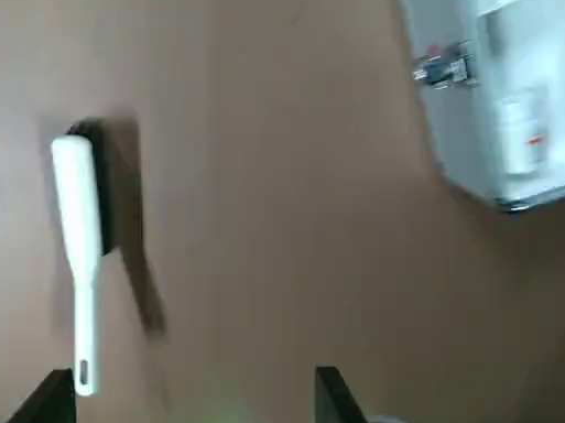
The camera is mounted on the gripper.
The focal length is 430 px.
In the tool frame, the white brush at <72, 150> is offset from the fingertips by 5 inches left, 4 inches up and 11 inches forward.
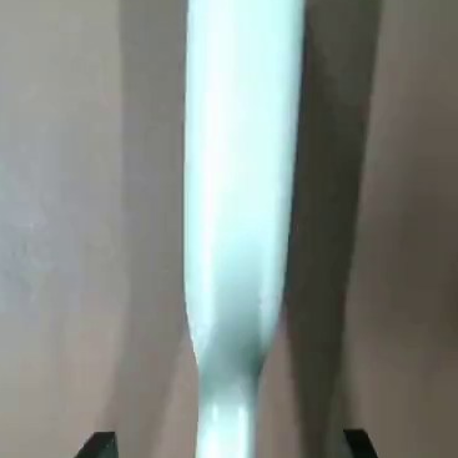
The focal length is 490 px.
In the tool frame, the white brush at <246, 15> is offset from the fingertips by 0 inches right, 5 inches up and 0 inches forward.
